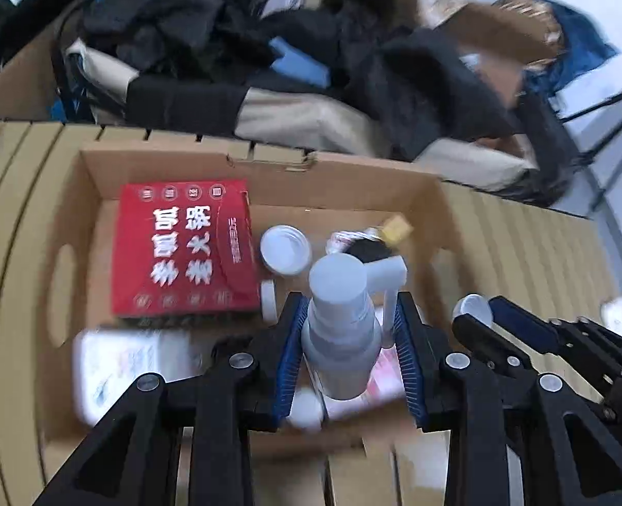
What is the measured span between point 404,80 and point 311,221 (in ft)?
0.65

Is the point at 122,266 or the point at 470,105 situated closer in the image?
the point at 122,266

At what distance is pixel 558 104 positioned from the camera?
0.59m

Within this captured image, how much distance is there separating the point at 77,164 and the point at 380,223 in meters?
0.28

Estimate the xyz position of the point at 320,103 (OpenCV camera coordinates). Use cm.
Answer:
(0.8, -17.3, 33.9)

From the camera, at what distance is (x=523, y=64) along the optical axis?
38.7 cm

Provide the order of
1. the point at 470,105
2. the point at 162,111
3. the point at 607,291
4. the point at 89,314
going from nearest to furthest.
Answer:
the point at 89,314
the point at 470,105
the point at 162,111
the point at 607,291

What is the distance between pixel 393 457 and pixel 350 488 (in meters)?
0.04

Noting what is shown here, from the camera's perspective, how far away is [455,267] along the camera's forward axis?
0.826 feet

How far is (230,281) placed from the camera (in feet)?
0.70

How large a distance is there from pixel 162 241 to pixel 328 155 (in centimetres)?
14.3

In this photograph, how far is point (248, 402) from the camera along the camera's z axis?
0.07 m

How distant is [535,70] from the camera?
1.847ft

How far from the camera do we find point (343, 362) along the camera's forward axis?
0.10 metres

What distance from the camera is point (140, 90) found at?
31.8cm

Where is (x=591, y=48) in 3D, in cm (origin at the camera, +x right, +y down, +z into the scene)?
(72.1, -51.9, 44.4)

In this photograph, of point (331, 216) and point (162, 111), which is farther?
point (162, 111)

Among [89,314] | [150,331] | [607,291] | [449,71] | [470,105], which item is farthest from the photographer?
[607,291]

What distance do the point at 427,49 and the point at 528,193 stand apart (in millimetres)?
325

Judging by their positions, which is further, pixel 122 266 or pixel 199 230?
pixel 199 230

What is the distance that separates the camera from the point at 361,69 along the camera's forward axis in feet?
1.04

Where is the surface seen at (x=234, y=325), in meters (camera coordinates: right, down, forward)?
(-0.058, 0.055, 0.231)
